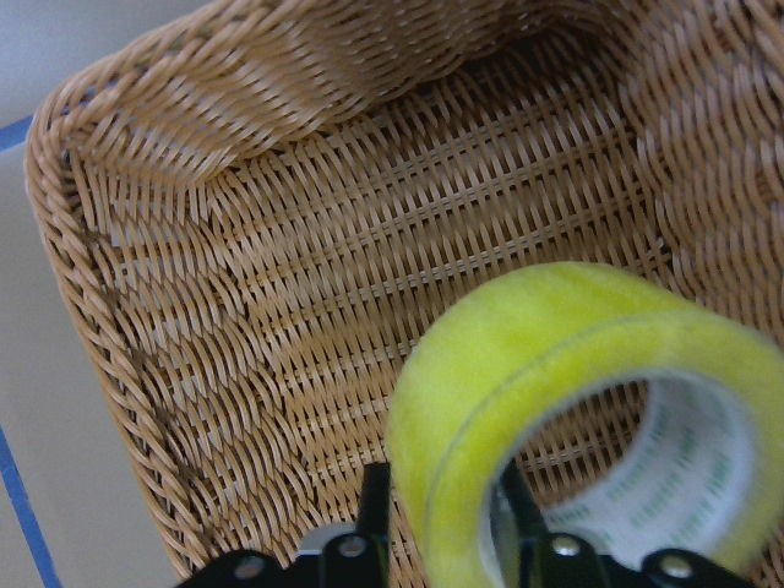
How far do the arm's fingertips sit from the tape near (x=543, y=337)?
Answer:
Straight-line range from the fingertips to the tape near (x=543, y=337): 54 mm.
